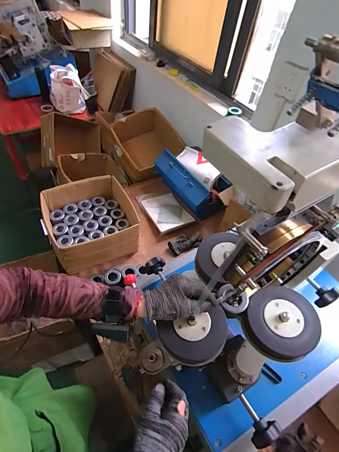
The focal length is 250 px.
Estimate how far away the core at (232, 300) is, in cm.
49.9
